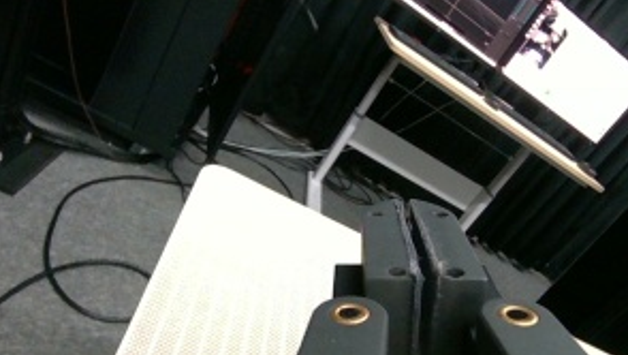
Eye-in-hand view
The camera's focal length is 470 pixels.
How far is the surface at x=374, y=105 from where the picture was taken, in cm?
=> about 222.4 centimetres
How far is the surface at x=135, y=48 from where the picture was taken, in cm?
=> about 142.6 centimetres
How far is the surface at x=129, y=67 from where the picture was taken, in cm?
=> about 145.4 centimetres
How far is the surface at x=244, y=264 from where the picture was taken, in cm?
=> about 35.5 centimetres
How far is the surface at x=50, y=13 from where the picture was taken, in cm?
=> about 136.2 centimetres
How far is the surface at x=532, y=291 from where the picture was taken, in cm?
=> about 242.4 centimetres
